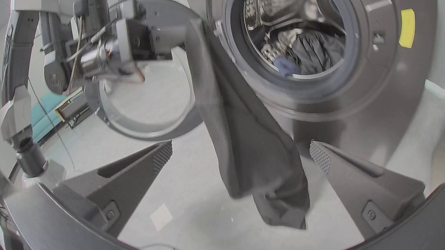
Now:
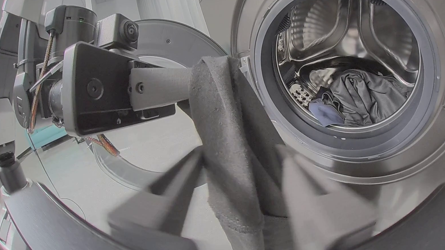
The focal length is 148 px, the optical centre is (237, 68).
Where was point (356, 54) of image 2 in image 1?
[317, 18]
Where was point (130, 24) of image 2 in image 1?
[142, 5]
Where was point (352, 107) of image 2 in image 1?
[307, 61]
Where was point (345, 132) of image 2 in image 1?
[299, 79]
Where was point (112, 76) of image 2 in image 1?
[140, 36]
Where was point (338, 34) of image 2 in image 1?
[300, 2]
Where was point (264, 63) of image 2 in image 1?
[234, 27]
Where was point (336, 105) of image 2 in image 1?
[295, 60]
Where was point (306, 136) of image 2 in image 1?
[269, 82]
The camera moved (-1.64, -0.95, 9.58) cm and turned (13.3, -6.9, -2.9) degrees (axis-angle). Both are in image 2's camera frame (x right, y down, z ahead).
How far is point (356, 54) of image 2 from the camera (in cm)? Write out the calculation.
Same point in image 1: (317, 18)
Lens distortion: too large to triangulate
Depth: about 38.3 cm
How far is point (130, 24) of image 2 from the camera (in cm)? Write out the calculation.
Same point in image 1: (142, 5)
Lens distortion: too large to triangulate
Depth: about 11.3 cm
